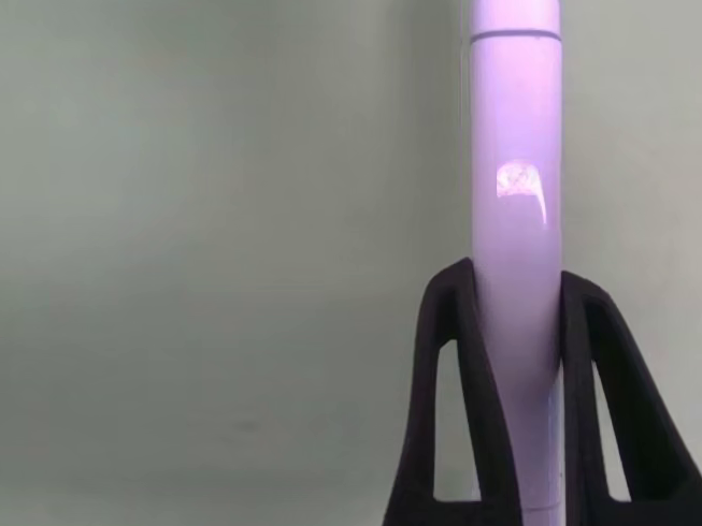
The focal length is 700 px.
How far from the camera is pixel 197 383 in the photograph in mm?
185

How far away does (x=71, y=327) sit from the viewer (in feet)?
0.63

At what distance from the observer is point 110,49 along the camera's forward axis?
7.59 inches

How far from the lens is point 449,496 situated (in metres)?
0.17

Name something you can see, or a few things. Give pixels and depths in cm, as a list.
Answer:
- white marker (514,134): 13.4 cm

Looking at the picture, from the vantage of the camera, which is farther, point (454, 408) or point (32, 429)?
point (32, 429)

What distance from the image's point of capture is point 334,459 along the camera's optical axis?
0.18 metres

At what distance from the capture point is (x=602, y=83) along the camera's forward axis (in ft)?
0.54

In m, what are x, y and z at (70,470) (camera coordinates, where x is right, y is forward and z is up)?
(-0.073, 0.192, -0.055)

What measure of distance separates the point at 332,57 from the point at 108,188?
6.7 centimetres

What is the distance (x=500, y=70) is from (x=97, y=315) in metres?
0.12

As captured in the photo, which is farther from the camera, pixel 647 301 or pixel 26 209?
pixel 26 209

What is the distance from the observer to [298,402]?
17.9cm

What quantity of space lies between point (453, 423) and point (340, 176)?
0.225 feet

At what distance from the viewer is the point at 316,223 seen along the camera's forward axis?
180 mm

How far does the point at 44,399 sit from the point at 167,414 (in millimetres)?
33

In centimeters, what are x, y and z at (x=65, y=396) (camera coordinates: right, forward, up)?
(-7.4, 19.3, -3.5)
